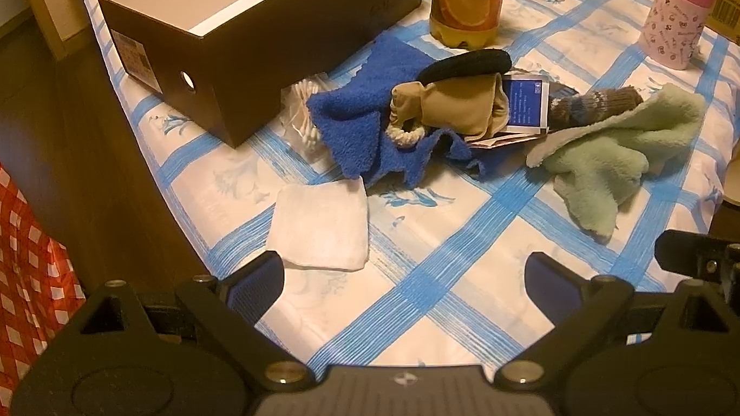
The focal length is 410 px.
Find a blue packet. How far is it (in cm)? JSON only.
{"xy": [526, 101], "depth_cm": 33.1}
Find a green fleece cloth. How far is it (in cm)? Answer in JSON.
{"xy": [616, 151], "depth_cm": 29.8}
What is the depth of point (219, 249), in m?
0.285
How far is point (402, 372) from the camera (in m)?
0.060
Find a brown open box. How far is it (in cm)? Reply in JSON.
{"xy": [286, 31], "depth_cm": 34.2}
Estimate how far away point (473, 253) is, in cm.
29.4
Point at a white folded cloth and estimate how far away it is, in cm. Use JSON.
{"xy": [321, 226], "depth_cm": 29.5}
